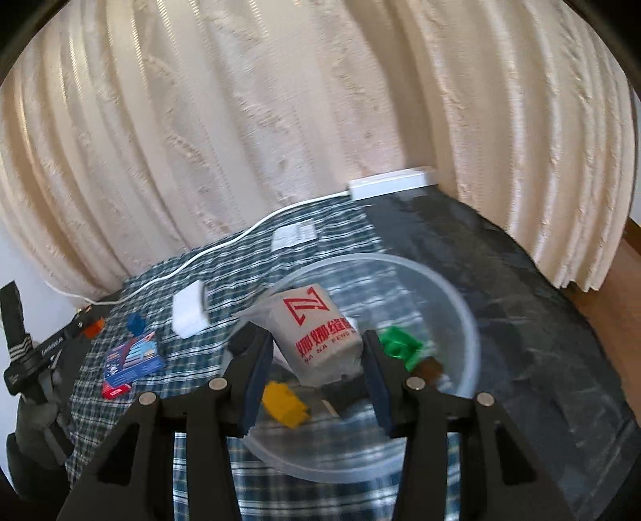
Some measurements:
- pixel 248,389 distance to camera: 7.8 centimeters
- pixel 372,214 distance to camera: 40.3 centimeters
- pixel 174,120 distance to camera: 33.8 centimeters
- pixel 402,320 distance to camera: 23.2 centimeters
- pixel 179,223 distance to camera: 47.9 centimeters
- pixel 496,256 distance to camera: 24.6 centimeters
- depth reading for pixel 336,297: 28.4 centimeters
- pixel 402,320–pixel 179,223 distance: 48.7 centimeters
